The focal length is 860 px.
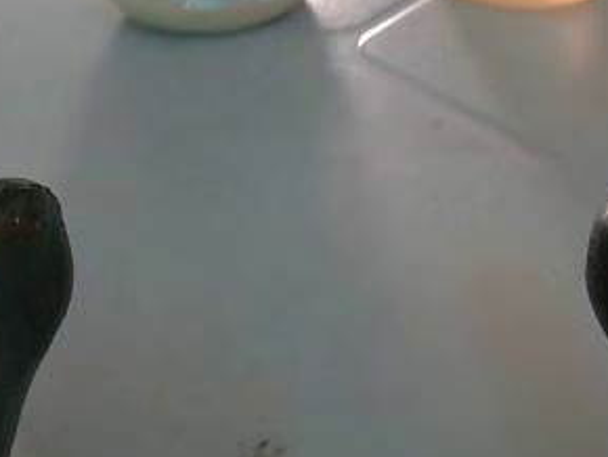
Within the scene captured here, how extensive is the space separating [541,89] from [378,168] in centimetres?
5.0

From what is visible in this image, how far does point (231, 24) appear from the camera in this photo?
222mm

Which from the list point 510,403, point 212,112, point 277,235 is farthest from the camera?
point 212,112

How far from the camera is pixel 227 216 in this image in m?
0.168

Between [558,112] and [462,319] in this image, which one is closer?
[462,319]

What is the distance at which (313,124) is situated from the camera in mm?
194

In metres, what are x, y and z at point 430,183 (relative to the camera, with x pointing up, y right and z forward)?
(0.009, 0.026, 0.174)

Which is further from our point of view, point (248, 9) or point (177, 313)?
point (248, 9)

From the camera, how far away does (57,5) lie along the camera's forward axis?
246 mm

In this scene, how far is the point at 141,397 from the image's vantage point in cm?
13.3

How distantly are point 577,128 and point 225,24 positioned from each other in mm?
93

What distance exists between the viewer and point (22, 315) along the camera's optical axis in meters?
0.088

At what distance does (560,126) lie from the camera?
7.43 inches

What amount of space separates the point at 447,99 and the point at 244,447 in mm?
105

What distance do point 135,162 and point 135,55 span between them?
0.049 metres

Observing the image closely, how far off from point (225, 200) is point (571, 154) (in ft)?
0.240

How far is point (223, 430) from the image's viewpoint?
0.421ft

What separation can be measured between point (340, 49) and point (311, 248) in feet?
0.261

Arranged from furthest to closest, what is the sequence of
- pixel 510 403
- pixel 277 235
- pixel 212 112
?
pixel 212 112, pixel 277 235, pixel 510 403

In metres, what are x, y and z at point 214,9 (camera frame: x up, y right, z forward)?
(0.057, -0.023, 0.217)

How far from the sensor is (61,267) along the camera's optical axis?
10.3cm

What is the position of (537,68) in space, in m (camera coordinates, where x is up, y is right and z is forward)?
(0.039, 0.057, 0.209)

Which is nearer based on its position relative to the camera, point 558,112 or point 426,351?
point 426,351
